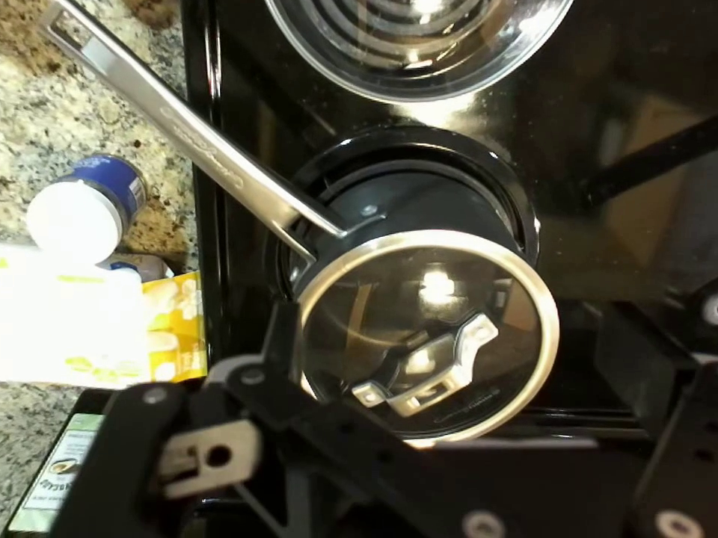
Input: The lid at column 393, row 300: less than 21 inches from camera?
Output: yes
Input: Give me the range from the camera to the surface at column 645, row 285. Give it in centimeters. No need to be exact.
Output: 50 centimeters
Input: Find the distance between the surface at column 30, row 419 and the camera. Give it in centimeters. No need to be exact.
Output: 62 centimeters
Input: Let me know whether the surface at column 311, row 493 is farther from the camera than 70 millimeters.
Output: yes
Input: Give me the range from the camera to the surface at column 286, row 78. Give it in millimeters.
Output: 393 millimeters
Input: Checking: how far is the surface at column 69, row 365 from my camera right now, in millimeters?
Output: 513 millimeters
